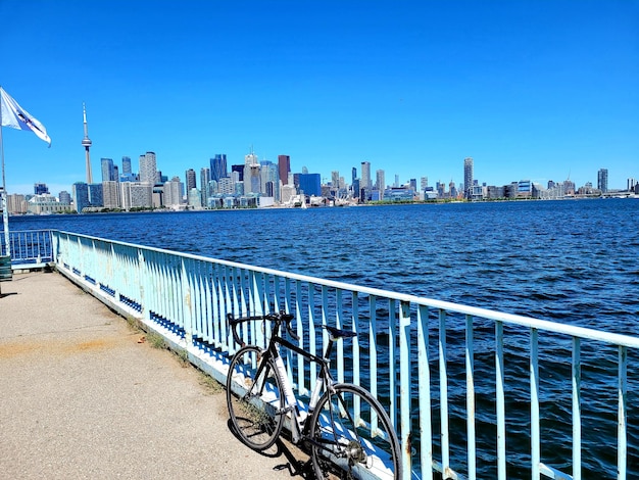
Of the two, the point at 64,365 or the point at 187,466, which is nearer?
the point at 187,466

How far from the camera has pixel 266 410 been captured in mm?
4965

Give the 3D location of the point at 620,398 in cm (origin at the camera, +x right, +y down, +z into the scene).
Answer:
(153, 81, 262)

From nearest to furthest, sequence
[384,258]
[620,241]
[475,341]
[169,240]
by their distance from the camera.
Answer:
[475,341] → [384,258] → [620,241] → [169,240]

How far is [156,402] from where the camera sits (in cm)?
563

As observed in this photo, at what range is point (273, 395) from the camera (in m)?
5.11

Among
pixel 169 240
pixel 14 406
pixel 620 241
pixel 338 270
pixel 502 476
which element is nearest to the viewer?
pixel 502 476

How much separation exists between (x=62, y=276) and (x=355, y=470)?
14725mm

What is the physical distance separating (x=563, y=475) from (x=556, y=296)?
57.1ft

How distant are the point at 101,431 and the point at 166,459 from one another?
97cm

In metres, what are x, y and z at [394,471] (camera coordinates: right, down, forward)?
(0.52, 1.59, 3.55)

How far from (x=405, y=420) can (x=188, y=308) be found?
419 cm

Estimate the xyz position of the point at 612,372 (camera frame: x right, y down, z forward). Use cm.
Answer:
(583, 263, 1022)

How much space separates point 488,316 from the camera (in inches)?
128

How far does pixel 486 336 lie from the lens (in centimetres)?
1305

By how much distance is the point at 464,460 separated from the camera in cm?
725

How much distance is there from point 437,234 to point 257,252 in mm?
22941

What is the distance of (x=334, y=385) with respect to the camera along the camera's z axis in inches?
154

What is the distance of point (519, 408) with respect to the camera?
28.9 feet

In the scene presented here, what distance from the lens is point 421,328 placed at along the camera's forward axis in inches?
141

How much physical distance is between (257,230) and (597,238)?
4628 centimetres

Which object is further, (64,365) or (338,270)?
(338,270)

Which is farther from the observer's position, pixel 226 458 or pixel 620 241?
pixel 620 241
